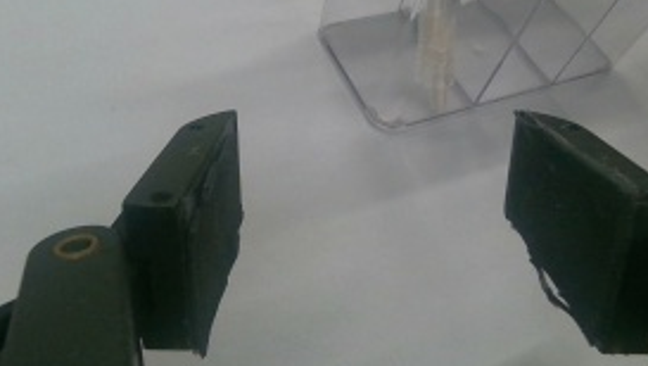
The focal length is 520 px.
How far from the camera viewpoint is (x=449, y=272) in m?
0.16

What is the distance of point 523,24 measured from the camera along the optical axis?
165mm

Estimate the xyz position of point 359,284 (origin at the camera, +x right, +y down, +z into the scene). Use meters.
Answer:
(0.011, 0.030, 0.157)

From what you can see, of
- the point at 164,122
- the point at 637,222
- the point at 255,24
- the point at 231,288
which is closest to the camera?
the point at 637,222

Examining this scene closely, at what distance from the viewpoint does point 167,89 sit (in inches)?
7.24

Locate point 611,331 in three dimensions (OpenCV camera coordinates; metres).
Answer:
(0.043, 0.022, 0.080)

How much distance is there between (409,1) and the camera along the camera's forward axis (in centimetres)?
15.4

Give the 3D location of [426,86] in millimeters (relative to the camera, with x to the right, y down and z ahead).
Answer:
(35, -33, 175)

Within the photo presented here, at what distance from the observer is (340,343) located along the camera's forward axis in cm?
14.7

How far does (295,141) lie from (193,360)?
0.08 meters

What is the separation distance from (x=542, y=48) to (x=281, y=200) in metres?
0.11

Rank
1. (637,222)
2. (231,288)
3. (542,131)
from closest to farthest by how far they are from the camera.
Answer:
(637,222) → (542,131) → (231,288)

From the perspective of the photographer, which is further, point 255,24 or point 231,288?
point 255,24

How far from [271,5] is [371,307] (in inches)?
5.29

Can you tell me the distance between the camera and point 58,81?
178 millimetres

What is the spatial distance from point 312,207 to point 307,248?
0.047 ft

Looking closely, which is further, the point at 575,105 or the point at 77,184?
the point at 575,105

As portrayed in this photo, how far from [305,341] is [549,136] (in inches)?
3.43

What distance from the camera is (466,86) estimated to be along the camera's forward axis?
185mm

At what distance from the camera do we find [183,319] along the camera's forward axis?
0.240ft

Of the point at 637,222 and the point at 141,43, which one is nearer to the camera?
the point at 637,222

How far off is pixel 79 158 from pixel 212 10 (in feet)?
0.28

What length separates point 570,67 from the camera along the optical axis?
0.690ft
